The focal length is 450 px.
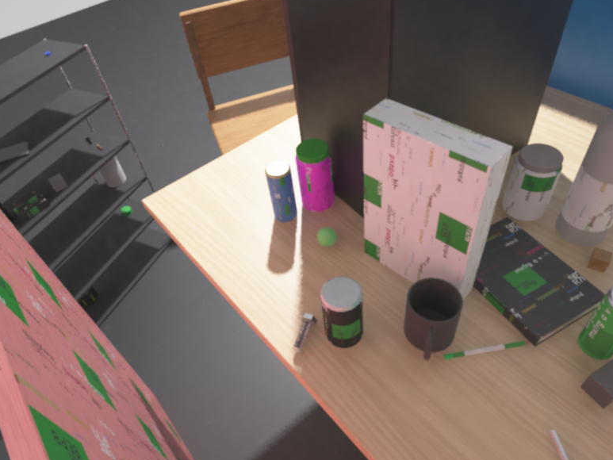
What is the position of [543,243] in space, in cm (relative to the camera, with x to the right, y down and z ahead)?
(46.0, 2.5, 88.3)

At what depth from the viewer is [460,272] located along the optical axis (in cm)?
73.2

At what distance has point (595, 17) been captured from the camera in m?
1.07

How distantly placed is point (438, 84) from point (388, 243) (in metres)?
0.28

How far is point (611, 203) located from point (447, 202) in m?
0.34

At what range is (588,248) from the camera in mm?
864

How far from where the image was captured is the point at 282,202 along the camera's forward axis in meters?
0.94

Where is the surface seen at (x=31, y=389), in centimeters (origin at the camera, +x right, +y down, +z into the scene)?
(-23.0, 13.3, 37.7)

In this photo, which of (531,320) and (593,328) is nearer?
(593,328)

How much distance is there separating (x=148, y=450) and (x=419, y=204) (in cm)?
58.5

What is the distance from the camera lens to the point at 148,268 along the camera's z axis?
6.361ft

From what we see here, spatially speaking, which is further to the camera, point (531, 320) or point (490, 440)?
point (531, 320)

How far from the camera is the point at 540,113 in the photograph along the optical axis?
3.827ft

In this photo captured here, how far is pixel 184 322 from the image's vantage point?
1.74 meters

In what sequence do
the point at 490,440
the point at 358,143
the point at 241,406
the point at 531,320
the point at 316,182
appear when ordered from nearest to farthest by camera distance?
1. the point at 490,440
2. the point at 531,320
3. the point at 358,143
4. the point at 316,182
5. the point at 241,406

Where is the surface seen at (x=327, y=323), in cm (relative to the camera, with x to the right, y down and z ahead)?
(3.3, 15.3, 73.6)

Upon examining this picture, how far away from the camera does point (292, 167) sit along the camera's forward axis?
111.9 cm

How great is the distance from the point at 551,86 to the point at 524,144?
292 millimetres

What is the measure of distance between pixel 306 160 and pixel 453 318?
409mm

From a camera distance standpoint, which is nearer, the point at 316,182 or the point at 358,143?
the point at 358,143

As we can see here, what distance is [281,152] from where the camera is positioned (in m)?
1.17

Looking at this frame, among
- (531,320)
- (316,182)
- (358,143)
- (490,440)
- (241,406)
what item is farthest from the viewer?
(241,406)

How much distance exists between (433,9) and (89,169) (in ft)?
4.28
